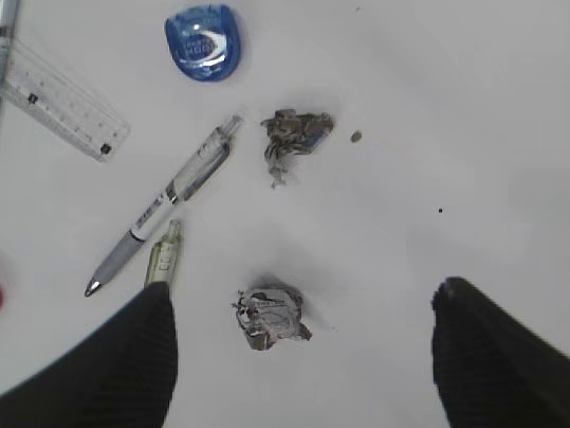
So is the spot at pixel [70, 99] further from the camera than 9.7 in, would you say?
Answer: Yes
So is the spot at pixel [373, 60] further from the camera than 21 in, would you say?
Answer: No
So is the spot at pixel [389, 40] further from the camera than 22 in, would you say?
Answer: No
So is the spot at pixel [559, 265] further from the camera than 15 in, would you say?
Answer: No
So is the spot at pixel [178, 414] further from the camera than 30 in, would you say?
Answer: No
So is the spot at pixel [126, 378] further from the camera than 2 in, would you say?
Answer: Yes
